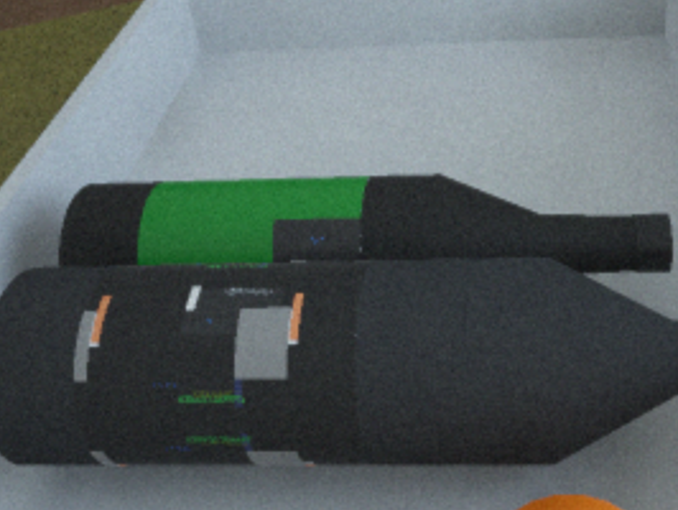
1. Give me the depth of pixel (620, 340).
Roughly 36.7 cm.
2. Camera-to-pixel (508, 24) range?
About 71.9 cm.
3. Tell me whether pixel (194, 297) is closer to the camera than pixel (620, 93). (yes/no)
yes
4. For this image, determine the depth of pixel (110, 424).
39.8 cm from the camera.
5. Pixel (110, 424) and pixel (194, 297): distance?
Estimated: 6.0 cm.
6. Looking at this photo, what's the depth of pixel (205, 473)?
Maybe 44.0 cm.
